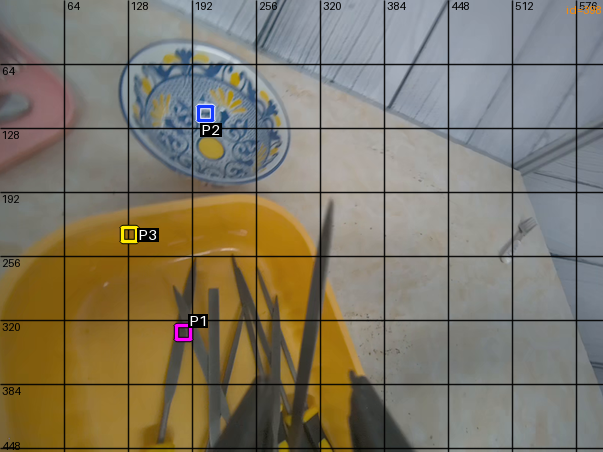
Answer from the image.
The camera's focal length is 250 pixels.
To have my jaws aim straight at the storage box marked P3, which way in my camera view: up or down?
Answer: Up.
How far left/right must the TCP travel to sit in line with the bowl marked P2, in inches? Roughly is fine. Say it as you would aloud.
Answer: Left three inches.
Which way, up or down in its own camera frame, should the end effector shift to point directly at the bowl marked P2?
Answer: Up.
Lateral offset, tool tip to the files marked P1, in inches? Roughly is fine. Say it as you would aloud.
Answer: Left three inches.
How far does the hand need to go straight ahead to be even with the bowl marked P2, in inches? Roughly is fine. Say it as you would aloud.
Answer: Eight inches.
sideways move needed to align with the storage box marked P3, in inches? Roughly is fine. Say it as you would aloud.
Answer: Left four inches.
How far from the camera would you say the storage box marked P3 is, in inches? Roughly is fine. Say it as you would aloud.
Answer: Six inches.
